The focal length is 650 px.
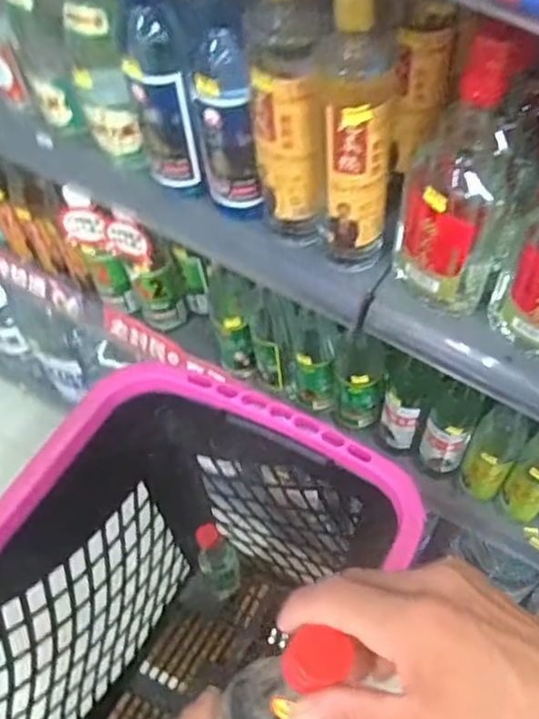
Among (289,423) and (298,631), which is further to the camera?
(289,423)

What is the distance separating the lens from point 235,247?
2.569ft

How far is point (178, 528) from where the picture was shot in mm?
936

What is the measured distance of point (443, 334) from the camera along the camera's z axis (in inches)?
27.10

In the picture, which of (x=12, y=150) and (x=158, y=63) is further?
(x=12, y=150)

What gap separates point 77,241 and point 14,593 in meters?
0.494

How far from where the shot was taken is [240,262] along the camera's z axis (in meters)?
0.801

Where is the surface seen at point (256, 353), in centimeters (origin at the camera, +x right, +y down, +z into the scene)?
(-1.3, 0.0, 94.4)

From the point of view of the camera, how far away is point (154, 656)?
0.986 metres

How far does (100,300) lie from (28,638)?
0.536m

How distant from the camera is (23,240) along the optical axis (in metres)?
1.118

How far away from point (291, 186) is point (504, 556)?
59.1cm

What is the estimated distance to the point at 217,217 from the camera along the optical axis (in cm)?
76.6

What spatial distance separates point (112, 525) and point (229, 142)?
446 millimetres

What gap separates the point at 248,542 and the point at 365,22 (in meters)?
0.681

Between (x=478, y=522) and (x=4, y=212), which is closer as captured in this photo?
(x=478, y=522)

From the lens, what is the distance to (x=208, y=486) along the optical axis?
2.903 ft

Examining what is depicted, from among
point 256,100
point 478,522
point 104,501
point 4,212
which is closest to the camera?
point 256,100

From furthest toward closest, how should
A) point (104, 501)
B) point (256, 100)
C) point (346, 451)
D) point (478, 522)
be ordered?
point (478, 522) > point (104, 501) > point (346, 451) > point (256, 100)

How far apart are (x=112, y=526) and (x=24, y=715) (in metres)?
0.236

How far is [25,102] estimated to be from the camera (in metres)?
0.824

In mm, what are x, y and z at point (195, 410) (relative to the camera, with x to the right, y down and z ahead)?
(-78, 63, 747)

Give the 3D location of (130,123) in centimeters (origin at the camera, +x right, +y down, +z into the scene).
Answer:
(-13.0, -22.5, 74.3)
